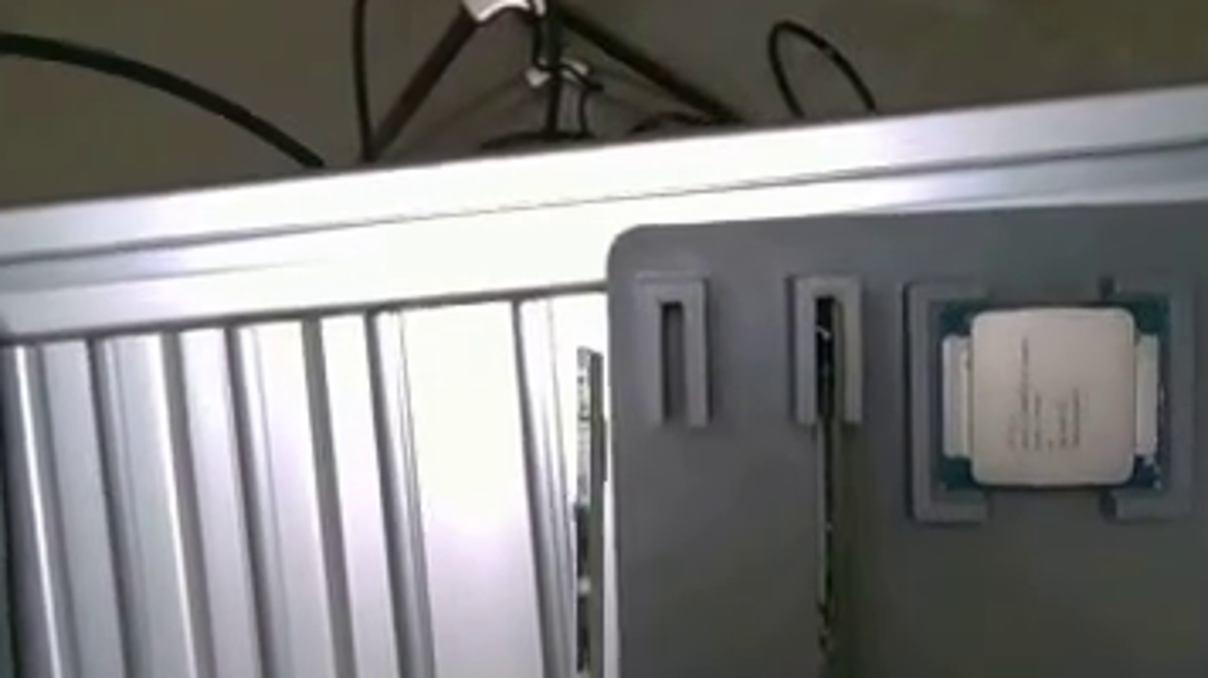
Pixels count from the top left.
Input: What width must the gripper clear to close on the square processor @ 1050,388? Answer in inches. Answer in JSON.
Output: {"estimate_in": 2.0}
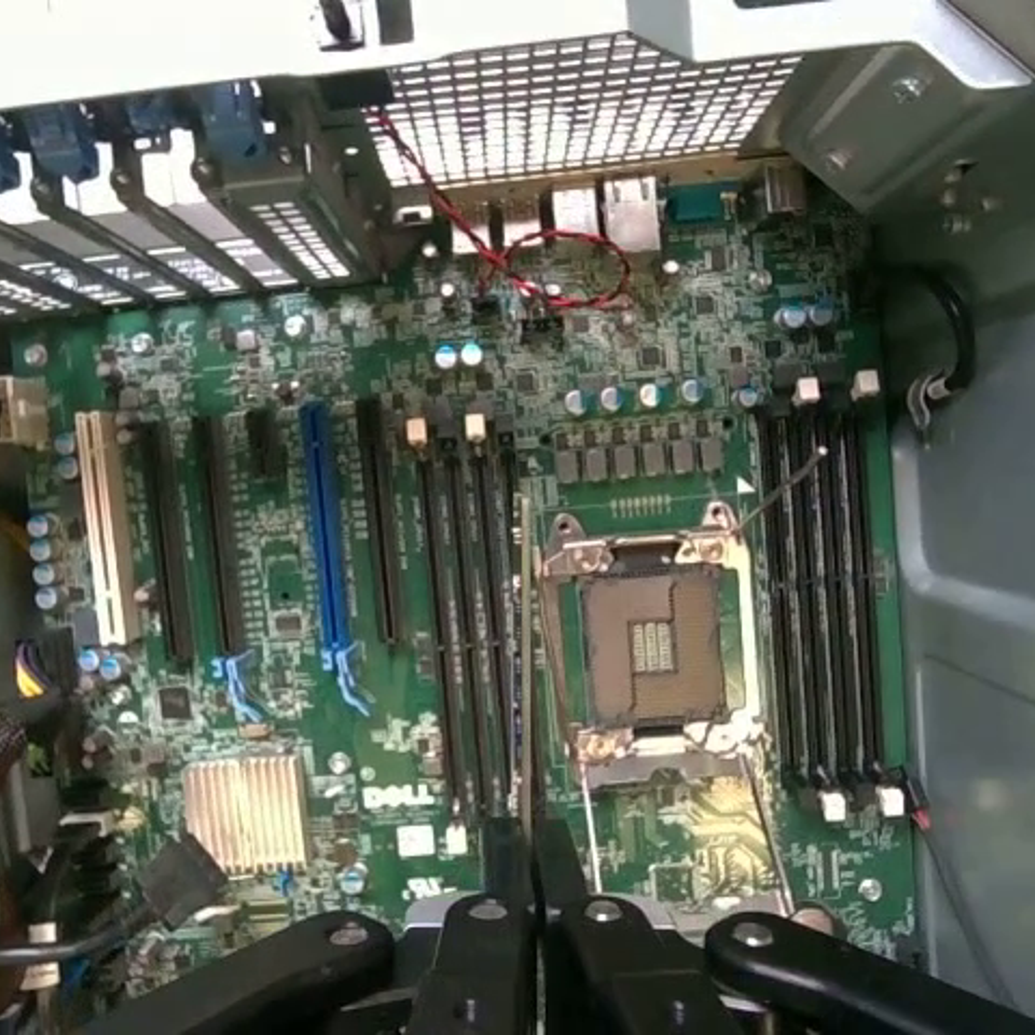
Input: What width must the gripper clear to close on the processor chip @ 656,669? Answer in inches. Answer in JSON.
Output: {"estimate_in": 1.9}
